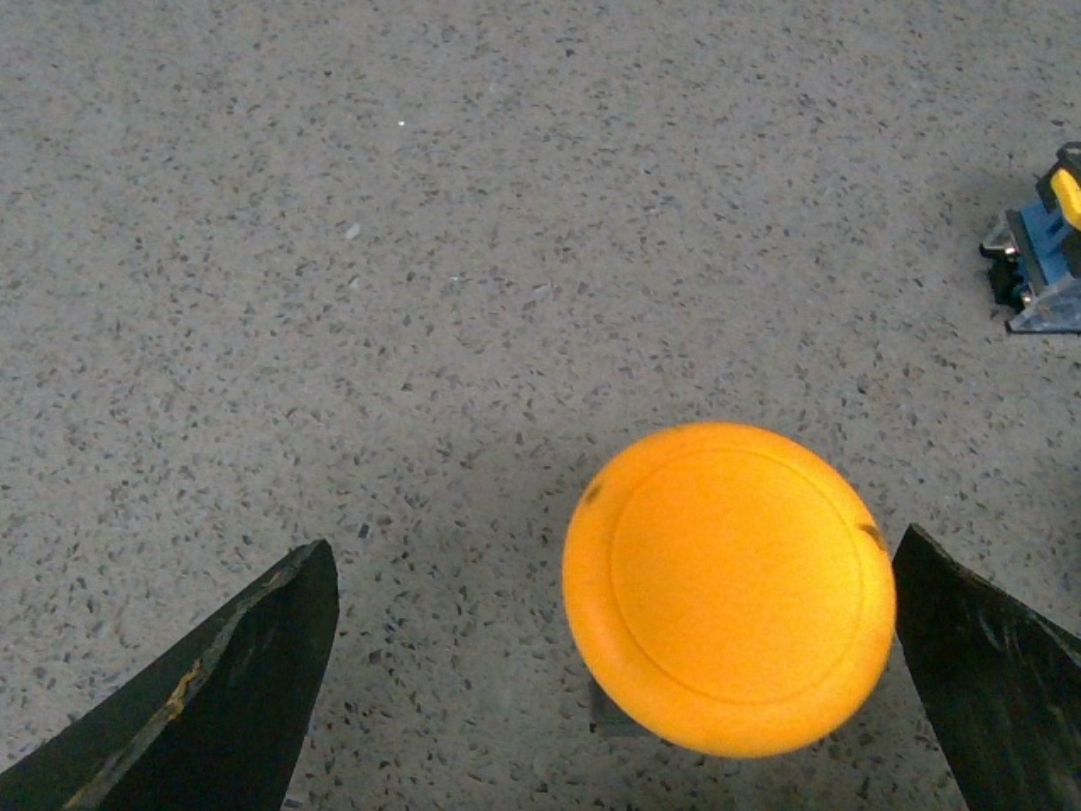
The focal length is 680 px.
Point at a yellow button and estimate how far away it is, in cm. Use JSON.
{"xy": [730, 575], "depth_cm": 7.5}
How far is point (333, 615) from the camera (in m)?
0.099
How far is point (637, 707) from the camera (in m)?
0.071
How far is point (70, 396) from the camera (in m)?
0.172
